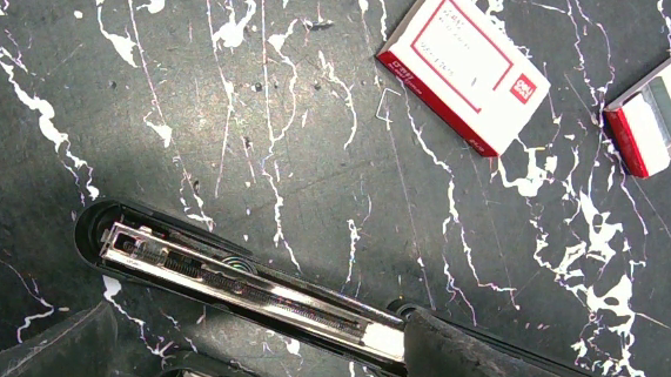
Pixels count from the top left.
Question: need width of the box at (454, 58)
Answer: 4.2 cm

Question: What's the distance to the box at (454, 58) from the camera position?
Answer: 20.7 cm

